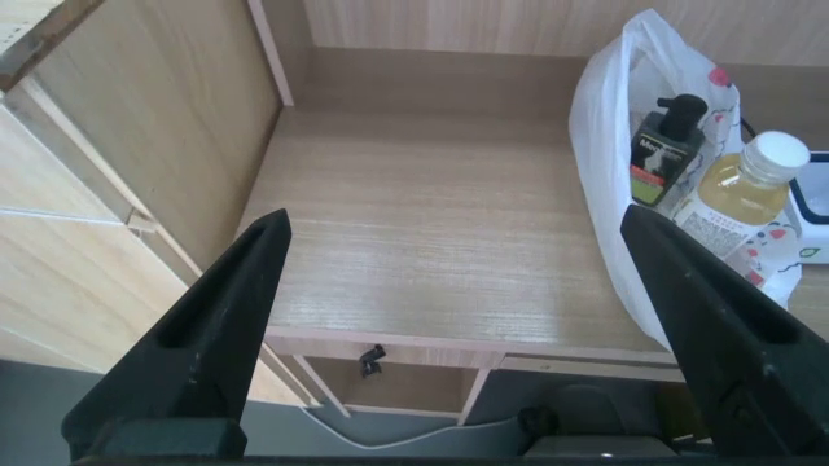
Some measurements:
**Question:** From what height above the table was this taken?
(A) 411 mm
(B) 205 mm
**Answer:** (A) 411 mm

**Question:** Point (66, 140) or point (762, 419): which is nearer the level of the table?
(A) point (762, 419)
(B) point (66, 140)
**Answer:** (B) point (66, 140)

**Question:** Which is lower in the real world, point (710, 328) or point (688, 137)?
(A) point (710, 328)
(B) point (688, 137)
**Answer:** (B) point (688, 137)

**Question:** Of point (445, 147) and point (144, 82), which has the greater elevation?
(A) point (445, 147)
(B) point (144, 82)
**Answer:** (B) point (144, 82)

